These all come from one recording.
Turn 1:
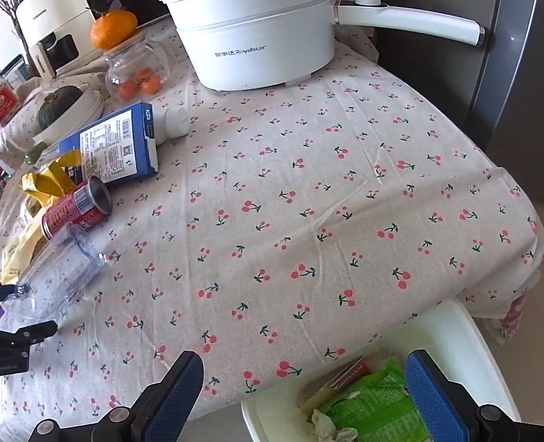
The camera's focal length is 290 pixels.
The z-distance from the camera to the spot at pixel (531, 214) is 20.0 cm.
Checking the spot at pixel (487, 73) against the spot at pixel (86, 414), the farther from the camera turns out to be the spot at pixel (487, 73).
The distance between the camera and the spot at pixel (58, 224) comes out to 27.3 cm.
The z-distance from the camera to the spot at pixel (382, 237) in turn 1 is 22.1 cm.
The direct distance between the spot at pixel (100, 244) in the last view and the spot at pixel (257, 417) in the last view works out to 24.4 cm.
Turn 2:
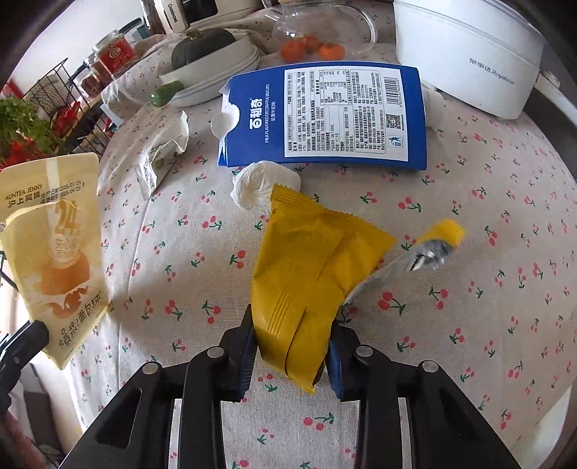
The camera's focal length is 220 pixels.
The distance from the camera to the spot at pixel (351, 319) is 12.5 cm.
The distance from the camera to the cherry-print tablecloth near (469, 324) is 10.5 cm.
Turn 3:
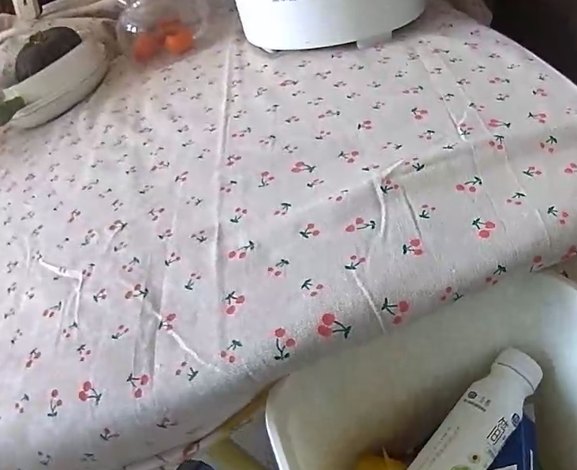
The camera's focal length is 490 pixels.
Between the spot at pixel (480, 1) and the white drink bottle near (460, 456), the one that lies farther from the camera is the spot at pixel (480, 1).
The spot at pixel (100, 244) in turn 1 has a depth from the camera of 29.0 cm.
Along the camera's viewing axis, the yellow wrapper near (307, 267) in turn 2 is 10.0 cm out.
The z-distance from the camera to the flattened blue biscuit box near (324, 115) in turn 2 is 13.8 cm.
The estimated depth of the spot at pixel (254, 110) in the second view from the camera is 14.9 cm.
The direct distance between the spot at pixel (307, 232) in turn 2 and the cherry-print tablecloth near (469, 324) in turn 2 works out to 12.4 cm.
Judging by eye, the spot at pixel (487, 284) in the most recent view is 25.6 cm from the camera.
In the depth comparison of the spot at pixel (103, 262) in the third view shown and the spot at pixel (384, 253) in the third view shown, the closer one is the spot at pixel (384, 253) in the third view shown.
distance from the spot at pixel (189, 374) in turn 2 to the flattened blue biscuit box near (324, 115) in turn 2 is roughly 17.1 cm
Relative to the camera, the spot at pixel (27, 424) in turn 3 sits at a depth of 26.2 cm.
